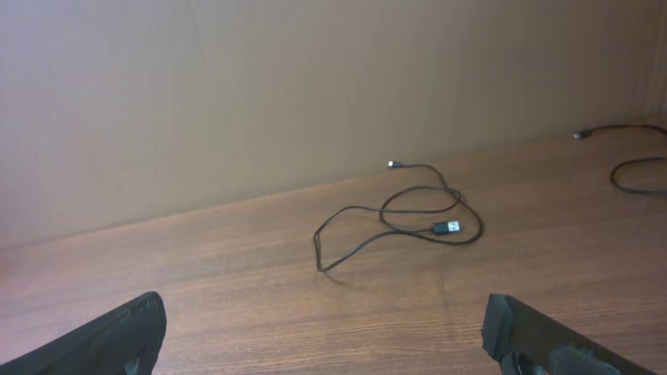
- Depth of the spot at pixel <537, 103> from the viewer?
- Close to 58 centimetres.
- Depth of the spot at pixel <615, 308> from the viewer?
- Close to 27 centimetres.
- Depth of the spot at pixel <408, 170> from the viewer?
- Close to 61 centimetres.
- Depth of the spot at pixel <418, 292> from the viewer?
- Close to 34 centimetres.
